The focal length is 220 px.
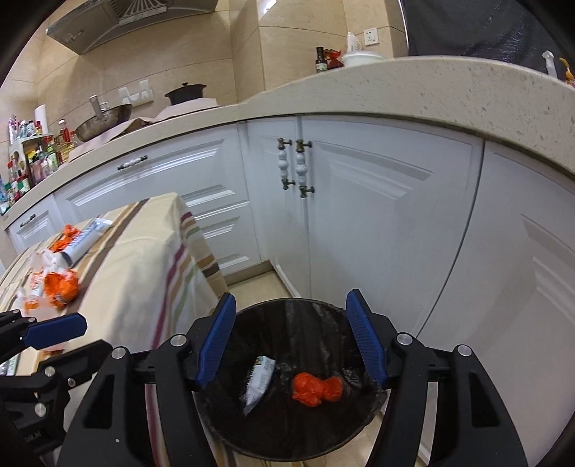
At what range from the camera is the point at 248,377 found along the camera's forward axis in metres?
0.352

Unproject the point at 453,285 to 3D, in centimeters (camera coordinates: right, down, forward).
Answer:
(18.4, 4.9, 19.6)

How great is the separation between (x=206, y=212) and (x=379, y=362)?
819 millimetres

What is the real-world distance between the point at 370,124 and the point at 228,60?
1232 mm

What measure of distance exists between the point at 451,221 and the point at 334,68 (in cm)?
82.2

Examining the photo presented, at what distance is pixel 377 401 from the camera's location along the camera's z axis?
0.666 feet

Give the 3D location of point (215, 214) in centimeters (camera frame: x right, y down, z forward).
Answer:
(-28.9, -10.5, 81.2)

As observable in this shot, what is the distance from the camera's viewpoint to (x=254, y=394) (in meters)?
0.298

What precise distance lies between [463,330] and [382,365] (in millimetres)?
221

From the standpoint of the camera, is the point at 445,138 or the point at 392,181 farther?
the point at 392,181

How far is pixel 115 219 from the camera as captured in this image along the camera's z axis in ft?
1.114

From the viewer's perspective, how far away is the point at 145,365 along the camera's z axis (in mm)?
61

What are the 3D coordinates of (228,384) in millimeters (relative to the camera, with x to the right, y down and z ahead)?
(-108, 249, 316)

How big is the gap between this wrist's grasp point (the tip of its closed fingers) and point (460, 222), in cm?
18.2

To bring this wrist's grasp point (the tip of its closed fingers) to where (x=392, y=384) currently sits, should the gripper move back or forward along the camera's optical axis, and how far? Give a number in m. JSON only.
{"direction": "back", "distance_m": 0.069}

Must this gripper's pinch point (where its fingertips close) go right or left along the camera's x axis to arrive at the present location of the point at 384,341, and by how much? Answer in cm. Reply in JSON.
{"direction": "right", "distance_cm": 3.6}

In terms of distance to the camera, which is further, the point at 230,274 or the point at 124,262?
the point at 230,274

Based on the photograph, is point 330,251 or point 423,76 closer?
point 423,76

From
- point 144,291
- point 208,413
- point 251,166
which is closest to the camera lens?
point 144,291

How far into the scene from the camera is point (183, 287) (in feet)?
0.933

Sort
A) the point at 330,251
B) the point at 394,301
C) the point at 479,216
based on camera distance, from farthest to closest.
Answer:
the point at 330,251 > the point at 394,301 > the point at 479,216

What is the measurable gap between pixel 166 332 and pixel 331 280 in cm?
36.0

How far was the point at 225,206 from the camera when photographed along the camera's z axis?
815 mm

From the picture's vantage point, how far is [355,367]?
0.943 feet

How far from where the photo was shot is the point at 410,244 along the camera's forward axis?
0.246 meters

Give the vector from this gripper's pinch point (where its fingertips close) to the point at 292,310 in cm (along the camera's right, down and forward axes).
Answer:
(0.2, 8.1, 23.6)

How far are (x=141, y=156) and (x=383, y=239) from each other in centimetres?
74.5
